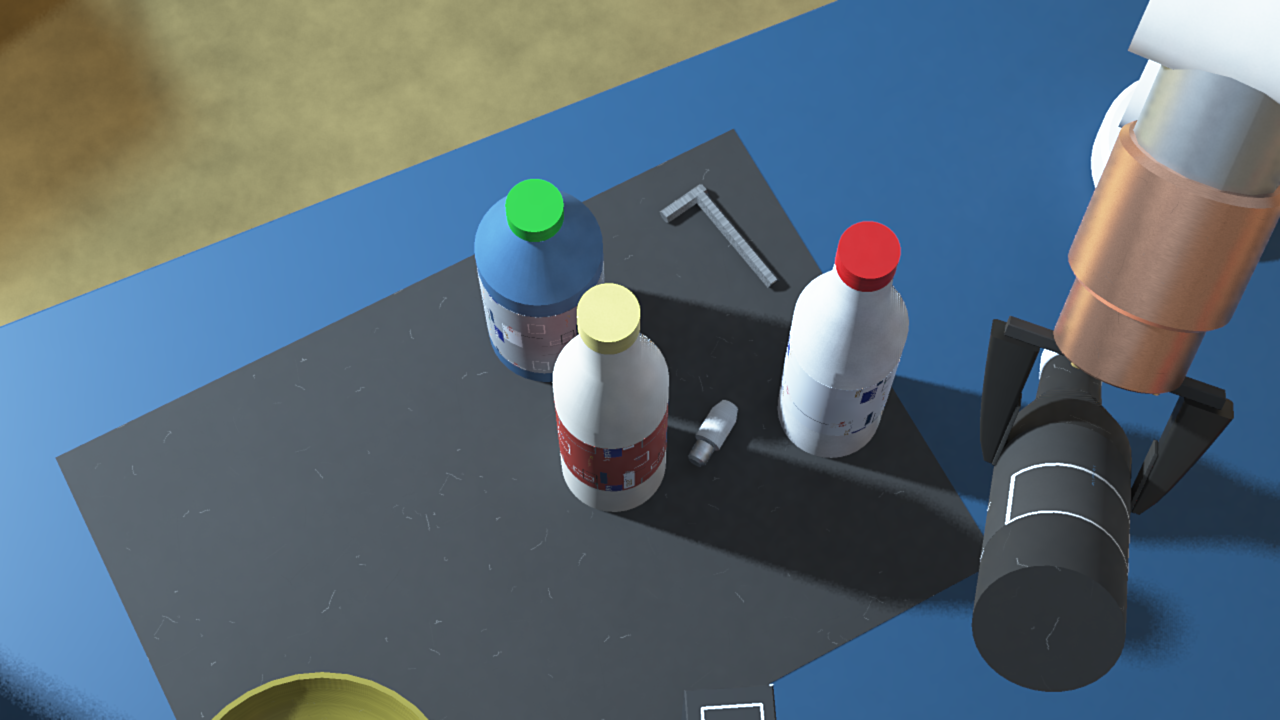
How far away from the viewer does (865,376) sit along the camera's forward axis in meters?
1.108

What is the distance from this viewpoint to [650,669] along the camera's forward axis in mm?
1189

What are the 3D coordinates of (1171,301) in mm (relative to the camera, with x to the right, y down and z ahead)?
(213, -23, 857)

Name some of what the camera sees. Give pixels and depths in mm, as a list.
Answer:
- hex key (725, 229): 1275 mm

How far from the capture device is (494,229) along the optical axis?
1.133 metres

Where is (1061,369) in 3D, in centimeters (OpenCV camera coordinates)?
(19.9, 0.4, 100.9)

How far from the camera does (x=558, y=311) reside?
45.28 inches

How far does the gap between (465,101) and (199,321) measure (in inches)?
38.37

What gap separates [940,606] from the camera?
1203 millimetres

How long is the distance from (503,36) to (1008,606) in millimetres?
1480

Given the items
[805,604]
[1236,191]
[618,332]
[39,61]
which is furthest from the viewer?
[39,61]

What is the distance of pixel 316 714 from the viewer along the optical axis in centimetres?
116.5

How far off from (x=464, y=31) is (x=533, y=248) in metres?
1.159

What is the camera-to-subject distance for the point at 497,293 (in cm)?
114.2

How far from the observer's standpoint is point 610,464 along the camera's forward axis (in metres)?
1.138

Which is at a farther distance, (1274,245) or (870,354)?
(1274,245)

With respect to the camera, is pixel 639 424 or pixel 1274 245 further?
pixel 1274 245

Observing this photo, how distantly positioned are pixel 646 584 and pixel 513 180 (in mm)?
264
